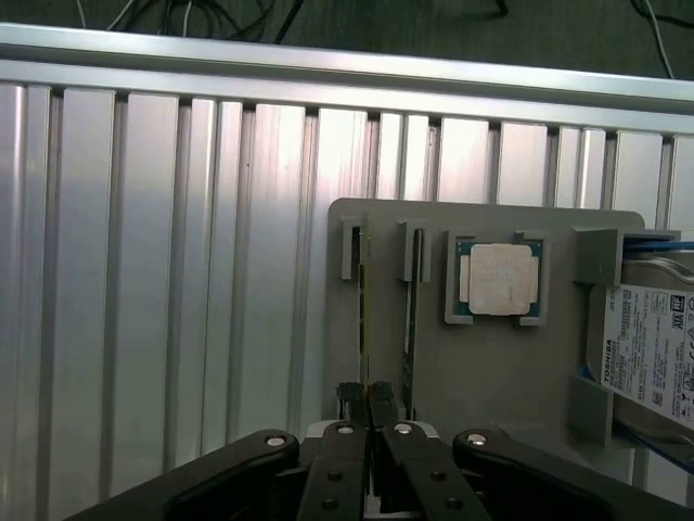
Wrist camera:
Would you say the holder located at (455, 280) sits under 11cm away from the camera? no
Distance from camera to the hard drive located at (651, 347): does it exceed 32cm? no
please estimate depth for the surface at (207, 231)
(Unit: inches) Its depth is about 10.7in.
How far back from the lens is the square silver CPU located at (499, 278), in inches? Depth: 10.2in.
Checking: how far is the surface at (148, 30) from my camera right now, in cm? 108.1cm or so.
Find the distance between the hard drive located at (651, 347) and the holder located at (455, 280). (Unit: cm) Somewhere around 10.5cm.
